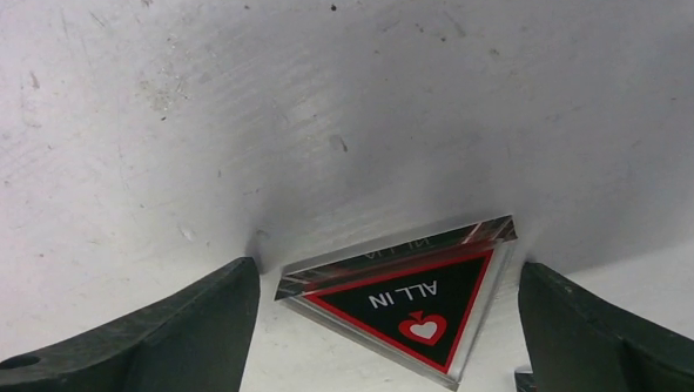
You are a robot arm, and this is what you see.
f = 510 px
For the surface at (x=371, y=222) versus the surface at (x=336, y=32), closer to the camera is the surface at (x=336, y=32).
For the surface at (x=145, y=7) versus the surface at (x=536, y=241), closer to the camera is the surface at (x=145, y=7).
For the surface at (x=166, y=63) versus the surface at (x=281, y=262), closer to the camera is the surface at (x=166, y=63).
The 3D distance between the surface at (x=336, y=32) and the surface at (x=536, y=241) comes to 7.8 cm.
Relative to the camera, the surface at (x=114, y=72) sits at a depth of 12.1 cm.
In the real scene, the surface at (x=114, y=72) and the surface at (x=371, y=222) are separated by 7.2 cm, point to point.
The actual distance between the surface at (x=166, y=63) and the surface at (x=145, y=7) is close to 1.2 cm.
